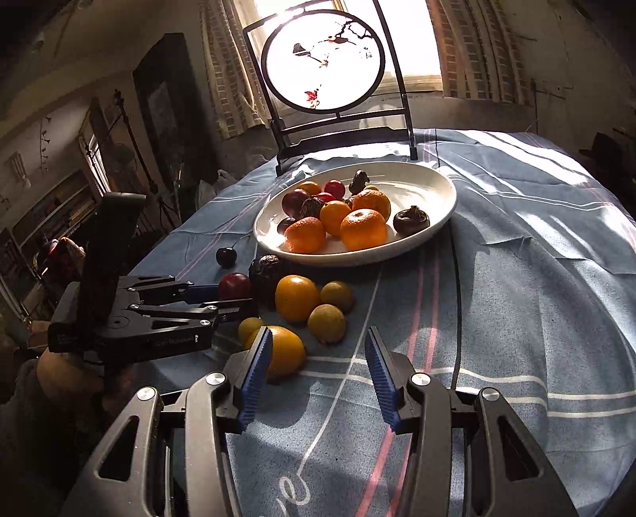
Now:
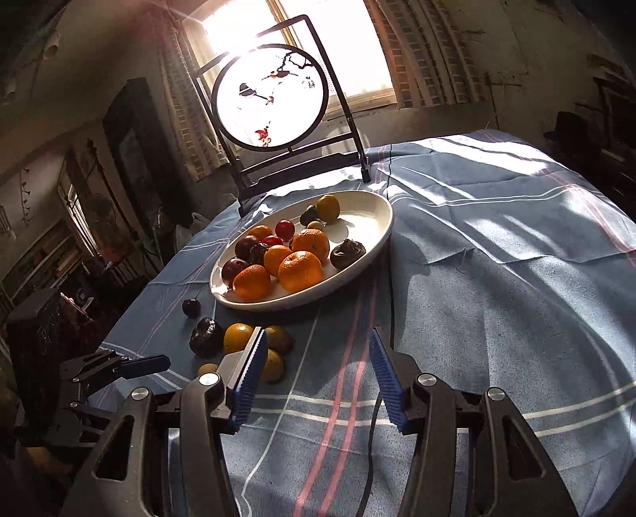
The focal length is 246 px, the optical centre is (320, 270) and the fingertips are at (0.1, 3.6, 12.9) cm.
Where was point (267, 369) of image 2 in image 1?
[328, 329]
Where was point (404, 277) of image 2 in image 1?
[468, 252]
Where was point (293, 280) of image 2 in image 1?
[359, 237]
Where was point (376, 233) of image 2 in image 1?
[440, 205]
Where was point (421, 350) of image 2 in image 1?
[492, 322]
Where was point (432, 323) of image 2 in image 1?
[502, 297]
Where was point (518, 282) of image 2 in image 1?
[568, 276]
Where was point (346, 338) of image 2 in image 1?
[414, 303]
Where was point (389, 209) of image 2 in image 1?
[451, 185]
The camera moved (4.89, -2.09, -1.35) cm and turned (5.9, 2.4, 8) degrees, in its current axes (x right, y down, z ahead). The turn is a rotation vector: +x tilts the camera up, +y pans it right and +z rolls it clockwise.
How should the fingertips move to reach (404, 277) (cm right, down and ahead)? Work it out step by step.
In image 1: (468, 252)
Lens distortion: too large to triangulate
Estimated depth: about 21.8 cm
Right of the camera: about 7.9 cm
Down from the camera: about 0.6 cm
From the fingertips = (right, down, depth) - fingertips = (7.9, 0.6, 21.8) - (0.1, 3.6, 12.9) = (7.8, -3.0, 8.9) cm
Would closing now pinch that exact spot? no
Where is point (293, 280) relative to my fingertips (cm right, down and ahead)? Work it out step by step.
In image 1: (359, 237)
Lens distortion: small
Corrected for the turn = (359, 237) rotated by (-5.9, -2.4, -8) degrees = (345, 258)
Shift in x = 345 - 293 = 52 px
Pixels from centre = 345 - 320 = 25 px
Depth = (focal length * move right - pixels from centre * move ahead) / shift = (246 * 4.89 - 25 * (-1.35)) / 52 = (1202.94 - (-33.75)) / 52 = 1236.69 / 52 = 23.8 cm
Right of the camera = (x - centre x) * depth / focal length = (293 - 320) * 23.8 / 246 = -2.6 cm
Down from the camera = (y - centre y) * depth / focal length = (280 - 270) * 23.8 / 246 = 1.0 cm
From the fingertips = (right, down, depth) - fingertips = (-2.6, 1.0, 23.8) - (0.1, 3.6, 12.9) = (-2.7, -2.6, 10.9) cm
Would closing now pinch that exact spot? no
